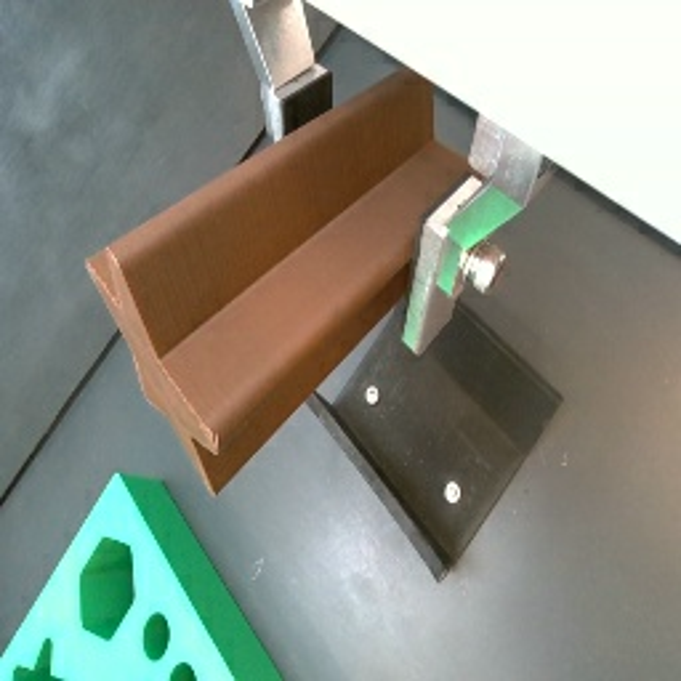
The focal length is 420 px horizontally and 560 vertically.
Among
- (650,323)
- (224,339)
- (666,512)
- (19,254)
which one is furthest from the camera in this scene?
(19,254)

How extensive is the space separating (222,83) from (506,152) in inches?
14.28

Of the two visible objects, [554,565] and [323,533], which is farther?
[323,533]

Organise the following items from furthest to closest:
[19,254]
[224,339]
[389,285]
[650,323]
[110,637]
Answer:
1. [19,254]
2. [110,637]
3. [650,323]
4. [389,285]
5. [224,339]

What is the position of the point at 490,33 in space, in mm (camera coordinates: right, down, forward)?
(26, -38, 67)

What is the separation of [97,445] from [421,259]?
384mm

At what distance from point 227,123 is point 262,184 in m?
0.338

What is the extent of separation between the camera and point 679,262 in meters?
0.274

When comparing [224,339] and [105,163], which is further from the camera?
[105,163]

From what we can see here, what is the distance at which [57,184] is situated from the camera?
14.64 inches

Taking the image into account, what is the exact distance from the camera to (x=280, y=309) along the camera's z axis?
10.2 centimetres

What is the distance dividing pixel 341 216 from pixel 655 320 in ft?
0.839

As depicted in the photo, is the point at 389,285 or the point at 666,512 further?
the point at 666,512

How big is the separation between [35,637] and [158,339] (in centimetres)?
32.3

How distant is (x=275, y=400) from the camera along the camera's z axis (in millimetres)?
110

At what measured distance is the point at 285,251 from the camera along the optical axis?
0.367 ft

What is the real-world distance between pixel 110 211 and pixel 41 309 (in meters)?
0.096

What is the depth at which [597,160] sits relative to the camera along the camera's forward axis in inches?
2.49

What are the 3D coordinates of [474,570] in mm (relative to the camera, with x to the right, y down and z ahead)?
(92, 111, 269)

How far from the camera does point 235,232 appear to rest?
0.325 ft

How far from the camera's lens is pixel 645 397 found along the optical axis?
0.858ft

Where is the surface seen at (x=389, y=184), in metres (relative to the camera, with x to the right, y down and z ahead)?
(0.018, -0.038, 0.133)

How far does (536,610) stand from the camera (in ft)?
0.829
